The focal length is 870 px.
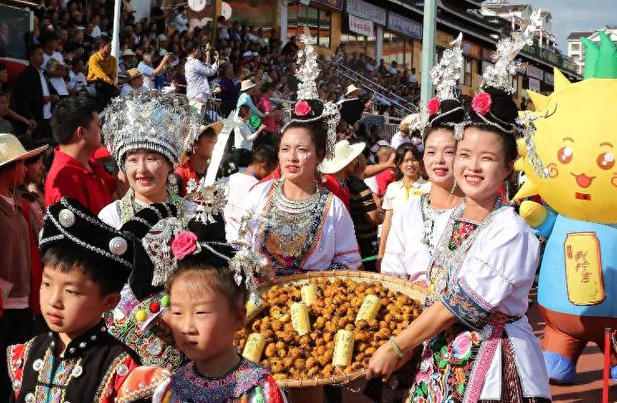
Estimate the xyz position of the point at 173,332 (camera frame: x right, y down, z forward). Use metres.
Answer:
(-0.41, 0.40, 2.65)

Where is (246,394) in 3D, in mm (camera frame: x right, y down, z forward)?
(-183, 572, 2589)

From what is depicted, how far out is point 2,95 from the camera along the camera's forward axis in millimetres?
9918

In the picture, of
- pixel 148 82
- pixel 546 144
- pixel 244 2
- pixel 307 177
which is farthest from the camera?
pixel 244 2

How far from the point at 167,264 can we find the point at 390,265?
2.32 m

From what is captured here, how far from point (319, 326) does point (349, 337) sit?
0.20m

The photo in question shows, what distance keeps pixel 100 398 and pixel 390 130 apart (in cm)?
2011

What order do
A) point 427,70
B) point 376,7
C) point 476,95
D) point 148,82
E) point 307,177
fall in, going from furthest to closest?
point 376,7, point 148,82, point 427,70, point 307,177, point 476,95

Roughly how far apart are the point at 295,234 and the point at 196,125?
867 millimetres

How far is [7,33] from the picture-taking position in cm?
1098

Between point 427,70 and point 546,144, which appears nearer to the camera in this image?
point 546,144

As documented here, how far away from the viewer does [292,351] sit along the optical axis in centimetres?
379

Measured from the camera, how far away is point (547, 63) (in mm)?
51064

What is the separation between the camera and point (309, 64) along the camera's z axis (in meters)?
5.52

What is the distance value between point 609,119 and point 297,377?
4.03 meters

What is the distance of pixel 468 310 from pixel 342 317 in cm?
94

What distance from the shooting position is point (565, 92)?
703 cm

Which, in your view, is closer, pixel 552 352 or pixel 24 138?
pixel 552 352

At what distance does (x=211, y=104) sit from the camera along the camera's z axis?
14621mm

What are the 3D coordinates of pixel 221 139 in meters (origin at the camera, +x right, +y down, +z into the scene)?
(-0.45, -0.32, 4.51)

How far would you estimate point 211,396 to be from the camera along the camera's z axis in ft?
8.58

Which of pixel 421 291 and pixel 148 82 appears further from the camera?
pixel 148 82

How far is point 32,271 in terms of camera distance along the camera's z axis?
544 centimetres
